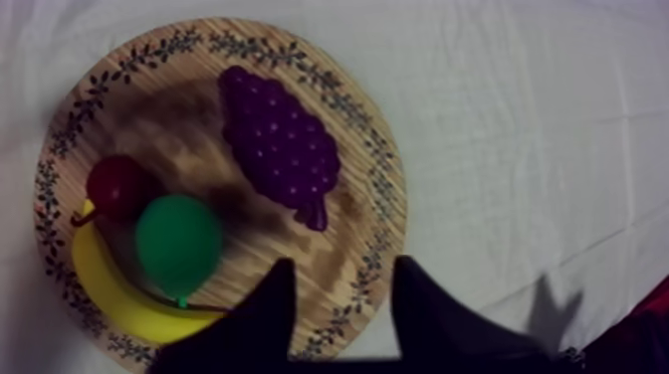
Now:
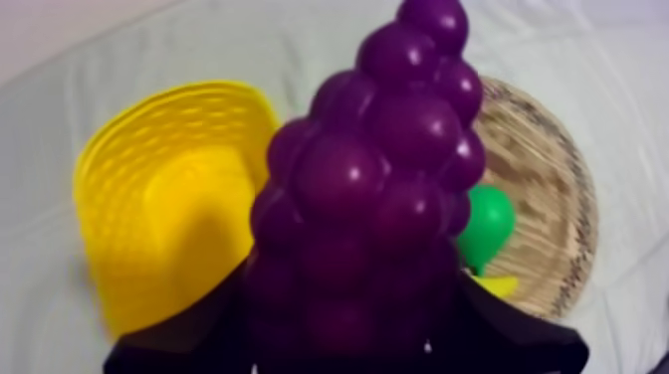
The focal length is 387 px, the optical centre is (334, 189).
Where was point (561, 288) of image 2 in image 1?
[310, 341]
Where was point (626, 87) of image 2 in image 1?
[529, 76]
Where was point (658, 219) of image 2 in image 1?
[511, 268]
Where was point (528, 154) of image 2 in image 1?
hidden
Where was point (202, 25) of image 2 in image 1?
out of view
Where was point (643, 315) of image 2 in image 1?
out of view
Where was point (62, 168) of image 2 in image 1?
out of view
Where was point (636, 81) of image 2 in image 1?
[550, 72]
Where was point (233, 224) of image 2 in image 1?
out of view
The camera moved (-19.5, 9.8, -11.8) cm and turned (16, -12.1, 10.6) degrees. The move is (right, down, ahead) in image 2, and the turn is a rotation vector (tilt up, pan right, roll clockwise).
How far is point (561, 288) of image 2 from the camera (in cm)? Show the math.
In image 1: (310, 341)
Lens distortion: too large to triangulate
Estimated depth ≈ 39.0 cm
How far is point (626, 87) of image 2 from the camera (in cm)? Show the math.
In image 1: (529, 76)
Lens distortion: too large to triangulate
Estimated depth ≈ 48.7 cm
